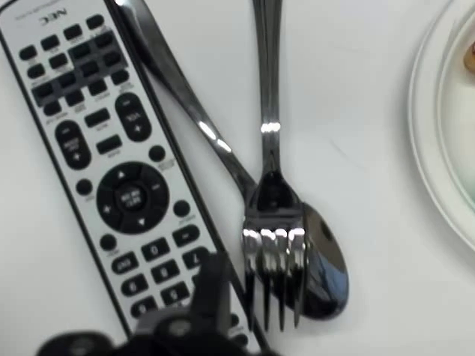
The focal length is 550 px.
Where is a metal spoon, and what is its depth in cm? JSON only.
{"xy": [326, 288], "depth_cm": 22.5}
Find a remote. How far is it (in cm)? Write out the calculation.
Location: (143, 217)
Opposite edges: (57, 172), (167, 124)
Size in the image = sqrt((167 - 57)^2 + (172 - 124)^2) = 120 px
Actual size: about 5.0 cm
Depth = focal length * actual size / size in the image = 550 * 5.0 / 120 = 22.9 cm
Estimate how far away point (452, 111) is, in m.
0.240
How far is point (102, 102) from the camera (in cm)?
22.6
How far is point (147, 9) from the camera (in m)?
0.236
